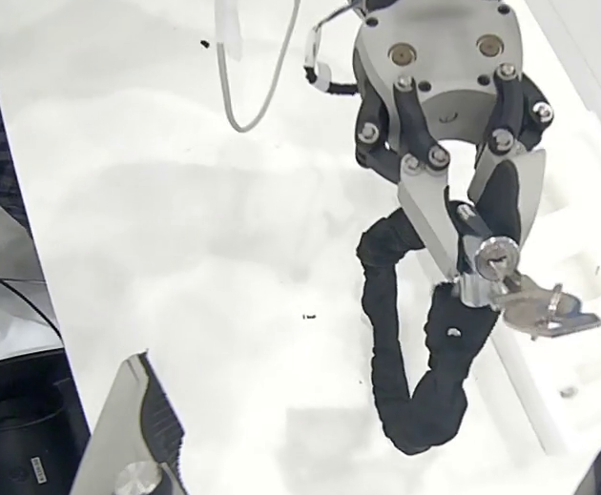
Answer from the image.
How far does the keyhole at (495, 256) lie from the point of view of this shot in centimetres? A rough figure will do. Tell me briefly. Its depth is about 17 cm.
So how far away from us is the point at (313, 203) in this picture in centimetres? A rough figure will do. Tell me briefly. Looks like 47 cm.
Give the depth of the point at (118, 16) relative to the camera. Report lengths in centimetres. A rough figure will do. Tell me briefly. It's roughly 56 cm from the lens.
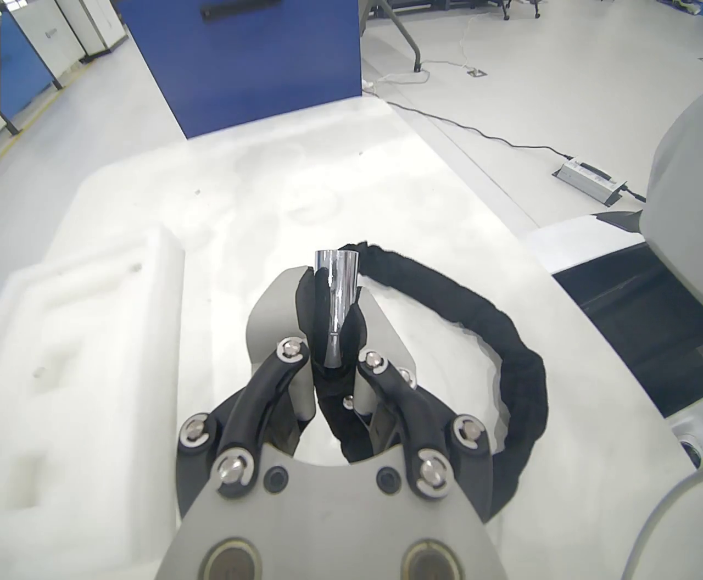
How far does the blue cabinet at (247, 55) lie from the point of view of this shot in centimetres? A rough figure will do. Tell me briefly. Its depth is about 46 cm.
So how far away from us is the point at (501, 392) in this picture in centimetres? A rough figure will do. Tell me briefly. Looks like 19 cm.
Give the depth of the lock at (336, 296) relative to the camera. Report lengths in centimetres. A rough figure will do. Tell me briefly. It's roughly 11 cm from the lens.
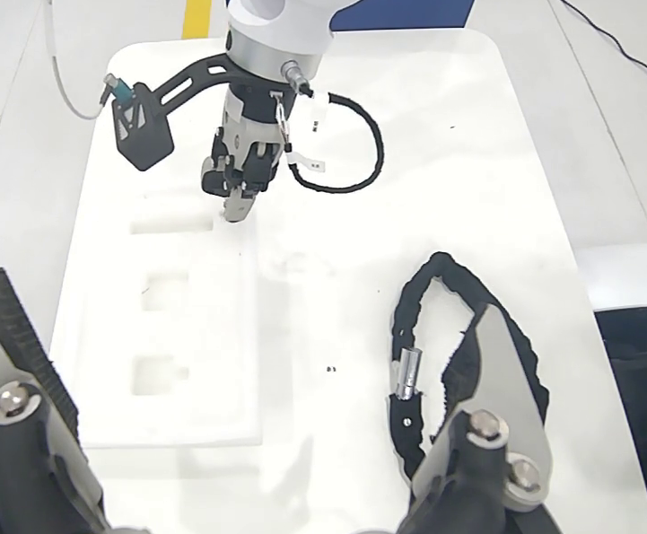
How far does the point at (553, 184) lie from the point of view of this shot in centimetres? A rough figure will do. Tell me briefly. Its depth is about 137 cm.
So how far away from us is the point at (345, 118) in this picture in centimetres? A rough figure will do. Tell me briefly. Looks like 61 cm.
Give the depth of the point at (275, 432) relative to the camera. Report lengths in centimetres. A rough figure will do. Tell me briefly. It's roughly 41 cm from the lens.
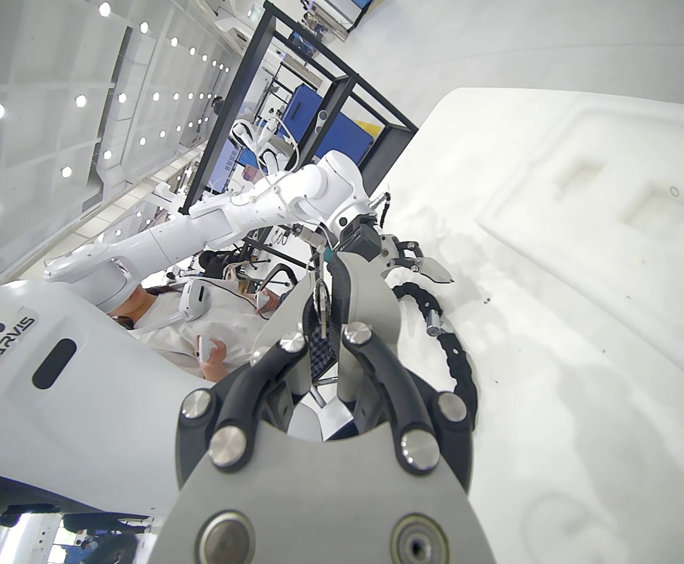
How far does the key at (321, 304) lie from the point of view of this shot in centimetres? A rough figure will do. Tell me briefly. Its depth is about 11 cm.
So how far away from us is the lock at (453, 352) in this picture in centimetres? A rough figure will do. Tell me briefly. Looks like 34 cm.
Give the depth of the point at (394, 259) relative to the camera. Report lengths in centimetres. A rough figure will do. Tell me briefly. It's roughly 36 cm from the lens.
